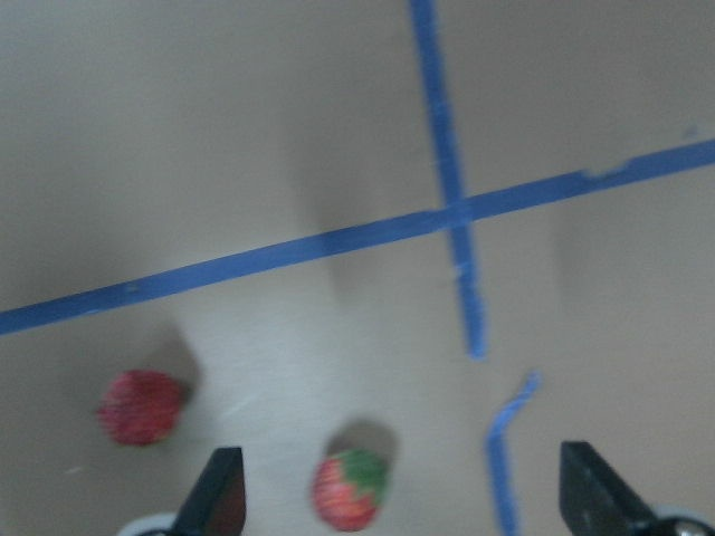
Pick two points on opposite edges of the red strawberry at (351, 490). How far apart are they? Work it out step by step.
Actual span ≈ 2.7 cm
Edges: (315, 479), (381, 499)
Span in the image = √((381 − 315)² + (499 − 479)²) = 69 px
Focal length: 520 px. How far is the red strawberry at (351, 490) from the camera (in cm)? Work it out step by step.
Depth = focal length × actual span / span in the image = 520 × 2.7 / 69 = 20.3 cm
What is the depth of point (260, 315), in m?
0.220
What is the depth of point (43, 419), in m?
0.230
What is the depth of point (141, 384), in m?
0.217
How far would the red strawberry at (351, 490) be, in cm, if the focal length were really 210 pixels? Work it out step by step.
Depth = focal length × actual span / span in the image = 210 × 2.7 / 69 = 8.2 cm
